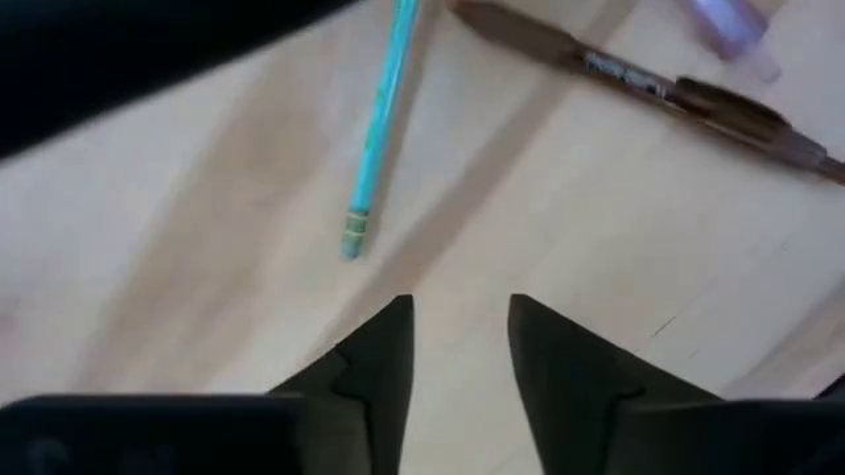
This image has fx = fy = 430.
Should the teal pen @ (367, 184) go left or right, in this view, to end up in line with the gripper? right
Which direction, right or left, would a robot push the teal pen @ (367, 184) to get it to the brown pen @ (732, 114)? right
